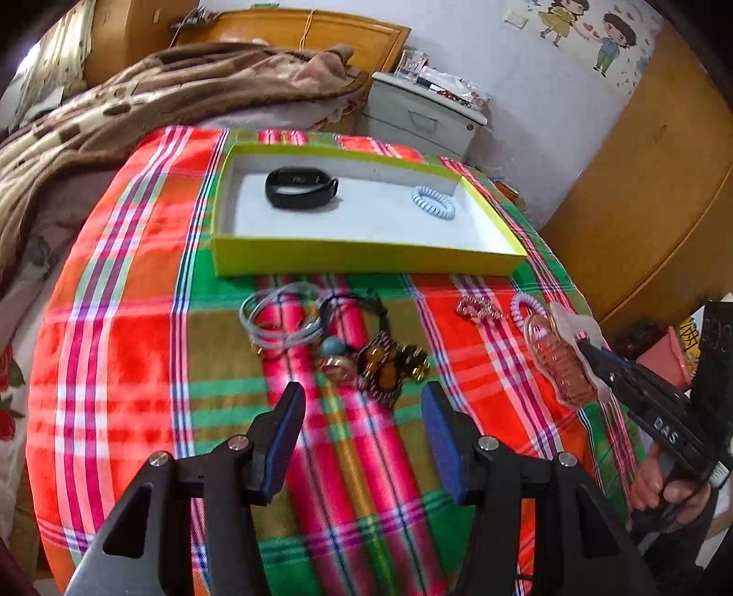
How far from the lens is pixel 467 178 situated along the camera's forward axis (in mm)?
409

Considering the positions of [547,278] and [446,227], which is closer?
[446,227]

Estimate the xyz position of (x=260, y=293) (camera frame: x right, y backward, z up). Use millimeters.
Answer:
(-64, -167, 13)

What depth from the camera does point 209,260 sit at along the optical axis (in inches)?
6.71

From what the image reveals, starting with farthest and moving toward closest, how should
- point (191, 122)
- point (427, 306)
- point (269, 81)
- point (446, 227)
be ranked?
1. point (269, 81)
2. point (191, 122)
3. point (446, 227)
4. point (427, 306)

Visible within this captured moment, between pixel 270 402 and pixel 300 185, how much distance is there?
0.666ft

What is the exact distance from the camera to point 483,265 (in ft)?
0.784

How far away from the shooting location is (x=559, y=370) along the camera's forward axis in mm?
152

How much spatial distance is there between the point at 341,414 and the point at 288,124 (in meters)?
0.623

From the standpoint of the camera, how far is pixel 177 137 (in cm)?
24.5

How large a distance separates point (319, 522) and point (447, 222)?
0.293 meters

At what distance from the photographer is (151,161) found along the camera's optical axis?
0.217 meters

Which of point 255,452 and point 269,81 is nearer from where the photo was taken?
point 255,452

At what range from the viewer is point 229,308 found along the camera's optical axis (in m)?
0.156

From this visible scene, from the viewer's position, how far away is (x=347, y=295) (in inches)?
7.15

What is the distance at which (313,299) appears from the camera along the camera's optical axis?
0.177 metres

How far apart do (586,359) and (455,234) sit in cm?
18.6

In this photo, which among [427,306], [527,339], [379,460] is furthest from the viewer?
[427,306]

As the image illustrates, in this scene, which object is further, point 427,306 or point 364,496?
point 427,306

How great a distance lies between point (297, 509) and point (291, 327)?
0.101 meters

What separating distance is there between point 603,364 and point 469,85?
125.6 centimetres

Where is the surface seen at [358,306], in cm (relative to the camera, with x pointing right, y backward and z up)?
(-0.2, -18.5, 0.6)

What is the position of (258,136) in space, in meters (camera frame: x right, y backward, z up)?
(-0.136, -0.296, 0.233)
